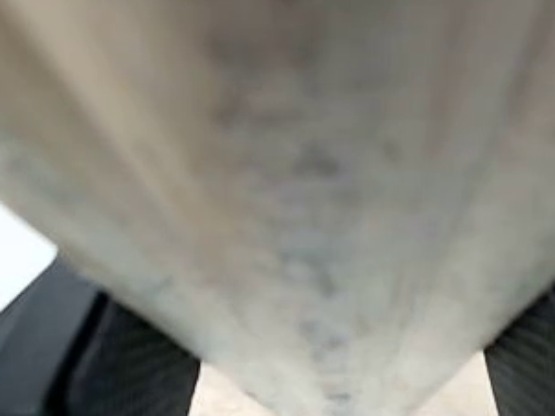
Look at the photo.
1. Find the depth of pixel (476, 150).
Approx. 4.3 centimeters
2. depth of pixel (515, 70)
Approx. 3.7 centimeters
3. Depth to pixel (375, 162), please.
Approx. 4.5 centimeters
